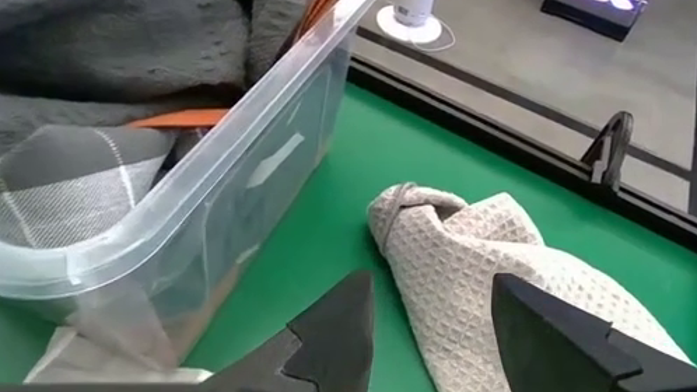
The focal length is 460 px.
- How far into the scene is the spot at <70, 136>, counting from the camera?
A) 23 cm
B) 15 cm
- B
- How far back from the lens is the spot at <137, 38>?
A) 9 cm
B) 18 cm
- B
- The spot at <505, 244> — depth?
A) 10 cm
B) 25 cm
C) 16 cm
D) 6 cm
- B
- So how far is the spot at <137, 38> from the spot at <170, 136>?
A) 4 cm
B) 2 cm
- A
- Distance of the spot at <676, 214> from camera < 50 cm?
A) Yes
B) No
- A
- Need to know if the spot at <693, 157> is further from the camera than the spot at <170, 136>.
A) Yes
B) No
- A
